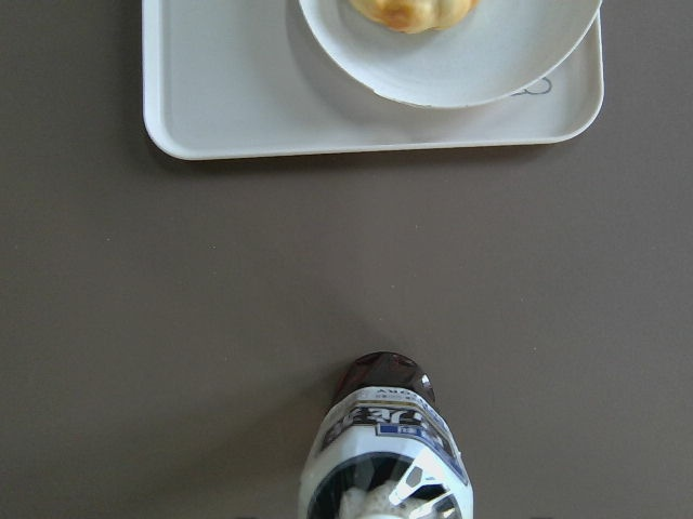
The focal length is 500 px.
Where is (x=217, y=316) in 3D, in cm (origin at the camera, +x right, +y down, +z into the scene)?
(-9.1, 4.1, 35.0)

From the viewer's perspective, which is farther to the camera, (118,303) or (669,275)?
(118,303)

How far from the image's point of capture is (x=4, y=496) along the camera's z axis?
357 mm

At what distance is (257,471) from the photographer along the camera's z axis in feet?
1.129

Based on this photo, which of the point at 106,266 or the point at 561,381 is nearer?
the point at 561,381

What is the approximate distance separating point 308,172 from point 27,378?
25.0 cm

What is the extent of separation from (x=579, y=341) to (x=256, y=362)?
0.716ft

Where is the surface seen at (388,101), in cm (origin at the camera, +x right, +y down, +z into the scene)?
(2.8, -10.8, 34.3)

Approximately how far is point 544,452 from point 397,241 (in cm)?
17.0

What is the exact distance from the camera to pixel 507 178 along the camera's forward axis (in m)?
0.338

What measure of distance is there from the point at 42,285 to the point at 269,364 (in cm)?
17.4

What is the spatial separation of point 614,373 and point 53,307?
0.390 meters

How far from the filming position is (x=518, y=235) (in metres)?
0.336

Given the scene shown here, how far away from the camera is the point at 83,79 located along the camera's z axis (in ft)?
1.188

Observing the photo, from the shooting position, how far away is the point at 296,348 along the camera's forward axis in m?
0.345

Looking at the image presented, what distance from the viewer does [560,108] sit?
0.334 m

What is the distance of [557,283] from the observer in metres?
0.334

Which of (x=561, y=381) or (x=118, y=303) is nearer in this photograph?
(x=561, y=381)

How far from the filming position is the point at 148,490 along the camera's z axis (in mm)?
349

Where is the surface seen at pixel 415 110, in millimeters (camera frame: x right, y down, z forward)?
(46, -101, 342)

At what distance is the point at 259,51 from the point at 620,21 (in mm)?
247
